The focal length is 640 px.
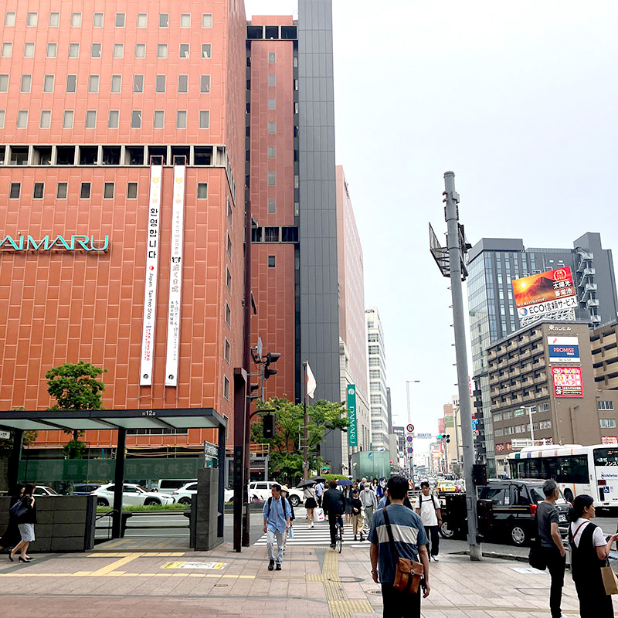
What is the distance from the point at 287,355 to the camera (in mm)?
76875

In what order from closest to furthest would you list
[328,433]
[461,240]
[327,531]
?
[461,240] < [327,531] < [328,433]

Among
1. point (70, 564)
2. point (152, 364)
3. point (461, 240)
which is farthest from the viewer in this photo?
point (152, 364)

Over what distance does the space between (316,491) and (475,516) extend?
17.4 m

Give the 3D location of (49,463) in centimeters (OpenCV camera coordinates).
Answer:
(-804, 477, 1975)

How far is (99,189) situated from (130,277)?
803 cm

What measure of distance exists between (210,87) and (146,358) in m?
23.9

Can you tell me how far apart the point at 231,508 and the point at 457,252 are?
2606 centimetres

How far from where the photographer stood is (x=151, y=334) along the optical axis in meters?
49.6

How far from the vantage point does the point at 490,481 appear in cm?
2006

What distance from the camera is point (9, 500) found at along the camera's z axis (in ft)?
52.9

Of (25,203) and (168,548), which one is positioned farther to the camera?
(25,203)

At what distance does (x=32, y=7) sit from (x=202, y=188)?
74.0ft

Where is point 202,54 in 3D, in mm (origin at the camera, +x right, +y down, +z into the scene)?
(-9277, -22071, 55375)

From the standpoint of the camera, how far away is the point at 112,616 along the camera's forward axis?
8828 millimetres

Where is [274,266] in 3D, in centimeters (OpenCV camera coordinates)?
(-427, -523, 7938)

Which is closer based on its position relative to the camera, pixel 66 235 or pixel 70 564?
pixel 70 564

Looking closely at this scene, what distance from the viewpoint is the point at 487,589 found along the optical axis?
37.6 feet

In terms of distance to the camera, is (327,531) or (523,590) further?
(327,531)

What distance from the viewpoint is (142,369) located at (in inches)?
1929

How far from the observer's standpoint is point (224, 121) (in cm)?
5453

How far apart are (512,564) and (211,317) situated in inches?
1492

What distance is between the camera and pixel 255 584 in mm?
11945
